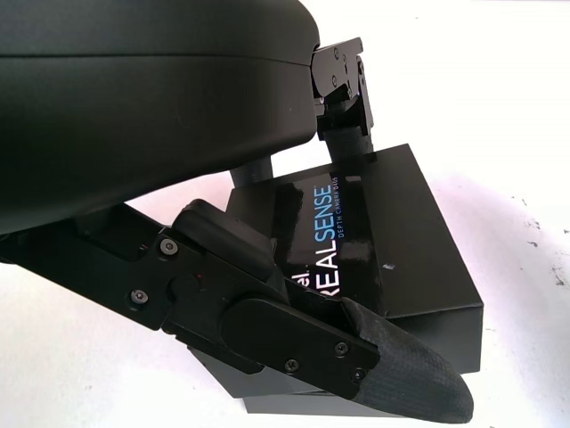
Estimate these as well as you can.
Query: What's the z-distance of the spot at <28, 281> from the camera? Tell me briefly.
Result: Depth: 21.9cm.
